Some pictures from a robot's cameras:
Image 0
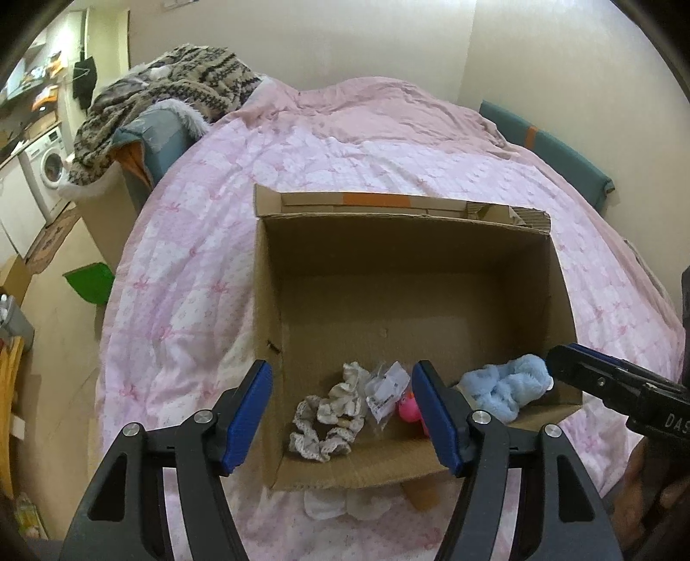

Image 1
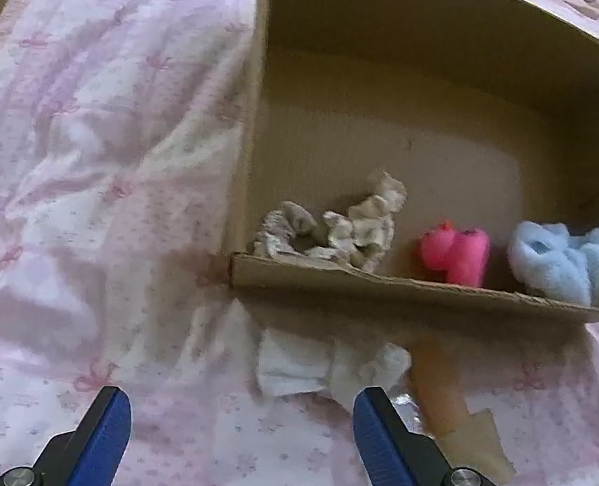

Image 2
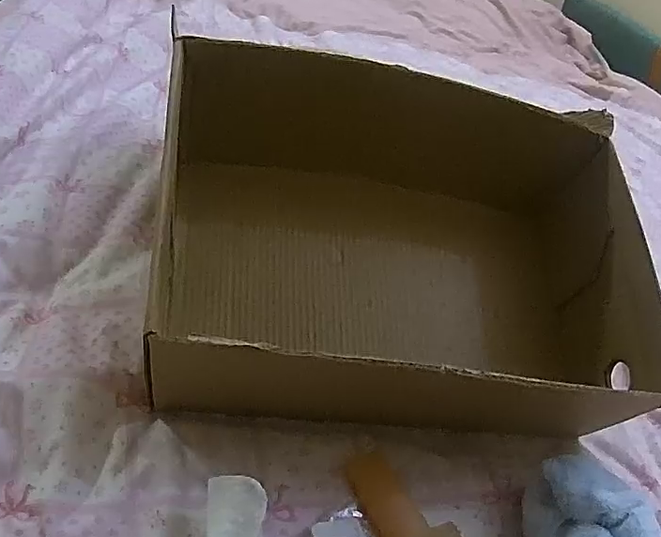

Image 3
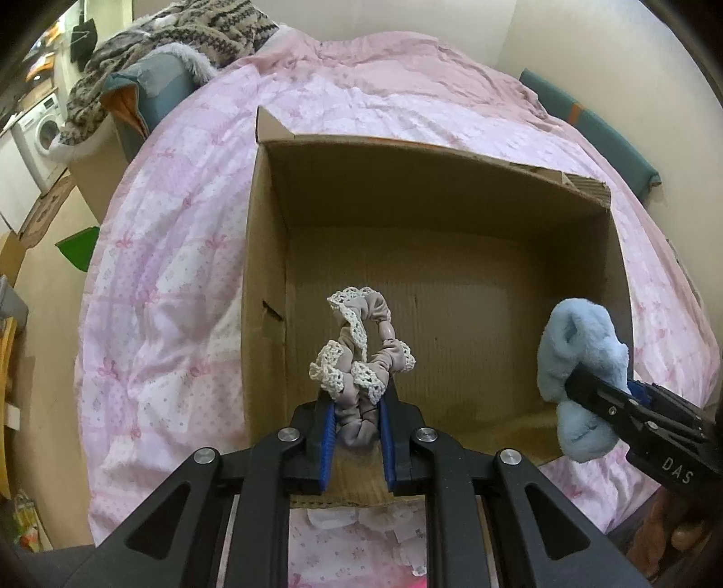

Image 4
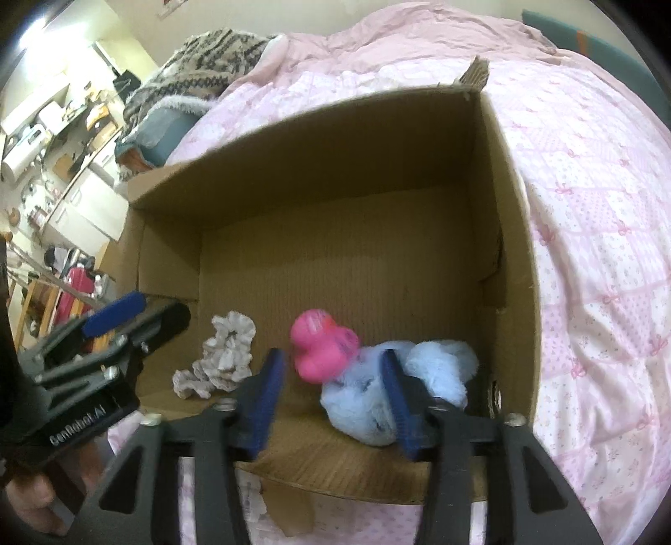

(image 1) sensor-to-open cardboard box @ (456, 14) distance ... 0.234 meters.
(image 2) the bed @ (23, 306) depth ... 0.306 meters.
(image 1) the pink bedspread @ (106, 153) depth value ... 0.264 meters.
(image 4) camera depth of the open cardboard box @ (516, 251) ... 0.081 meters.
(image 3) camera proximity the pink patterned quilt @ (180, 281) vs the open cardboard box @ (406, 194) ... The open cardboard box.
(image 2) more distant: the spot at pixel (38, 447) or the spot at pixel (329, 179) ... The spot at pixel (329, 179).
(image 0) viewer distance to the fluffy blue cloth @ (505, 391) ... 0.202 meters.
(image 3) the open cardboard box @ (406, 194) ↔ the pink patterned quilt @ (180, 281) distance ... 0.212 meters.
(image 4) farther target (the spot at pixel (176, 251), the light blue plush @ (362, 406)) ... The spot at pixel (176, 251).
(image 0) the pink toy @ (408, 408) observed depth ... 0.219 meters.
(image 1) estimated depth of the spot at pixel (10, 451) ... 0.151 meters.
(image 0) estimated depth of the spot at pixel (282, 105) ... 0.884 meters.
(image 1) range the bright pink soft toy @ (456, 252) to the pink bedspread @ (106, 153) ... 0.229 meters.
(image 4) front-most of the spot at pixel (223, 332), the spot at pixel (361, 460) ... The spot at pixel (361, 460).
